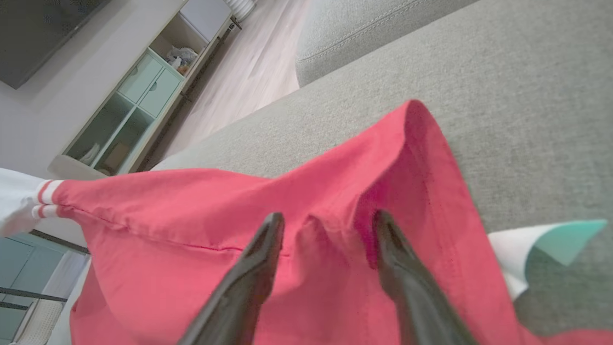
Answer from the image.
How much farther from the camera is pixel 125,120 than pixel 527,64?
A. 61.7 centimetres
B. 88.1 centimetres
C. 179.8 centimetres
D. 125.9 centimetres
C
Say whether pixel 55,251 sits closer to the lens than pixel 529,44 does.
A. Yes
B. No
B
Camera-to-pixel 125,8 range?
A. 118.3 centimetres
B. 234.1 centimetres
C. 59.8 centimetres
B
